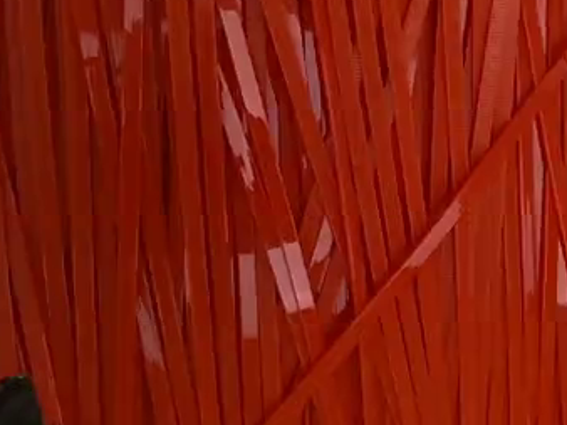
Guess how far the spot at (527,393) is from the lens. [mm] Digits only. 242
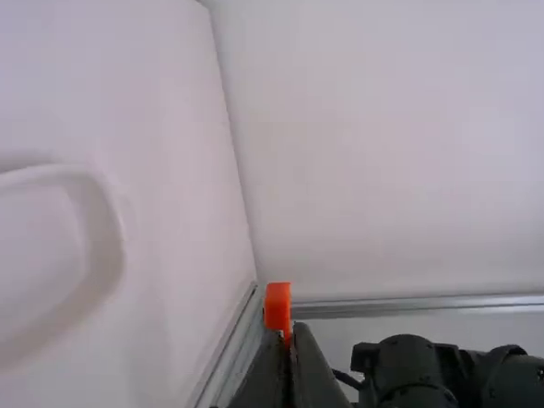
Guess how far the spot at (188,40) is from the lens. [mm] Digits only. 712
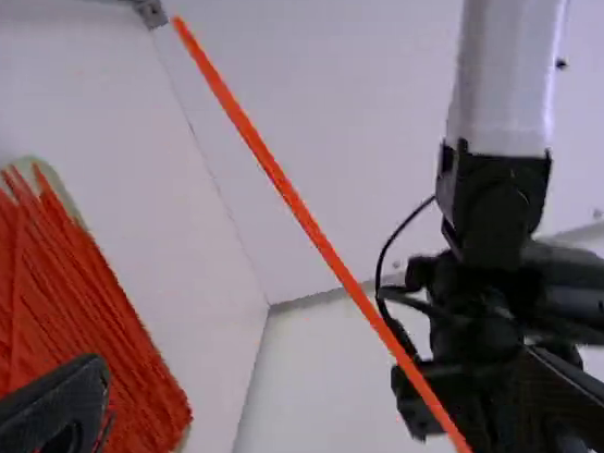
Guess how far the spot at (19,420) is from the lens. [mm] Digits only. 69
